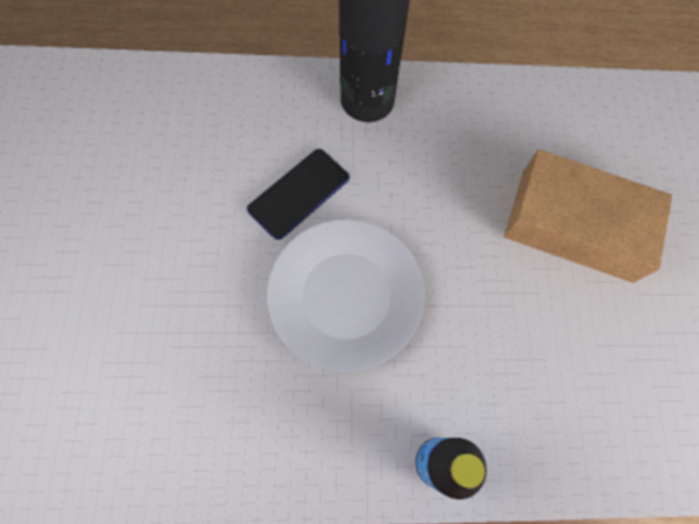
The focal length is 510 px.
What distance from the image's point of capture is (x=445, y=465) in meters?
0.521

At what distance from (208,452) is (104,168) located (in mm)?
434

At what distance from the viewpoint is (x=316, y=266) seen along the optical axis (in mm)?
730

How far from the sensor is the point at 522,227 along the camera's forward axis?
702 millimetres

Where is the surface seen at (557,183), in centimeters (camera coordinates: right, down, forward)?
(29.2, -11.0, 70.2)

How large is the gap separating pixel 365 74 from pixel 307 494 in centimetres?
55.2

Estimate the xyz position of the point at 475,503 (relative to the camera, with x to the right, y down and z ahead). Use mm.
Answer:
(158, 302, 636)

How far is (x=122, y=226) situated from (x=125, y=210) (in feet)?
0.079

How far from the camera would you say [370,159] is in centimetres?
78.9

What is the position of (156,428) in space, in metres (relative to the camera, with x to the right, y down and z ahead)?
(-0.240, 0.208, 0.664)

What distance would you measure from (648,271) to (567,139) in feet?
0.825

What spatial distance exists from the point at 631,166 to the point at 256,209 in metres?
0.589

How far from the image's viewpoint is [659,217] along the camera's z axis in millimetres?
687

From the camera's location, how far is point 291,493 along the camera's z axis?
640mm

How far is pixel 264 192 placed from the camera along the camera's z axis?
0.761 metres

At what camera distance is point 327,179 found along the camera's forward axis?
30.26 inches

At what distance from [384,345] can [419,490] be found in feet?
0.605

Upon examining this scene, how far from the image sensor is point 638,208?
2.268ft
